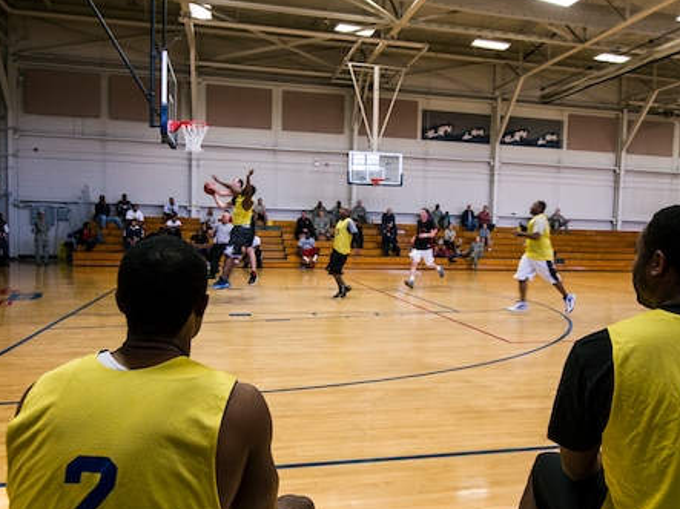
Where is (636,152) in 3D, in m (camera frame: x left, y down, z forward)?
(-12.44, -4.26, 24.91)

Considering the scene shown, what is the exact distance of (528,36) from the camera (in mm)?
17206

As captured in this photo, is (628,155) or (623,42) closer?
(623,42)

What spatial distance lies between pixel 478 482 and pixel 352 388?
192cm

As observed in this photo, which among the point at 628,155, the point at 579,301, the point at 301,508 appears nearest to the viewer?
the point at 301,508

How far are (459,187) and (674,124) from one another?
10.0 meters

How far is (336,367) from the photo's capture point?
18.7ft

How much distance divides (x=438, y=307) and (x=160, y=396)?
30.1 feet

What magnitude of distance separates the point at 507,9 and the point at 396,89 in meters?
5.64

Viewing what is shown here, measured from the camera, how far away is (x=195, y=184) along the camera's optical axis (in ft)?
71.9

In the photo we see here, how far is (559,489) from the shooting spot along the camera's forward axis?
175cm

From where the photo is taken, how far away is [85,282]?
13.7 metres

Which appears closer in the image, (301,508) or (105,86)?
(301,508)

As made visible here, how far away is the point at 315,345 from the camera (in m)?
6.72

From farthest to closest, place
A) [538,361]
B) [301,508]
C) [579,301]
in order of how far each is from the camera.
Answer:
1. [579,301]
2. [538,361]
3. [301,508]

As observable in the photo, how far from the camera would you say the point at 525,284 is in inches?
392

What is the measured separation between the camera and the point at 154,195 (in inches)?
864

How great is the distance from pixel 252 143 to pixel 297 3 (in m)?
5.56

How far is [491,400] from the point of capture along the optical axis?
461 centimetres

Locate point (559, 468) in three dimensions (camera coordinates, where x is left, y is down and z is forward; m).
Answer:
(-0.68, 0.66, 1.81)

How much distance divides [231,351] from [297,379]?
1303mm

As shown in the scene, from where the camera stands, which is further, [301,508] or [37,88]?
[37,88]

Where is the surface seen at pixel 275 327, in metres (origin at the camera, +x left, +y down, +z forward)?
(0.82, 0.96, 7.87)
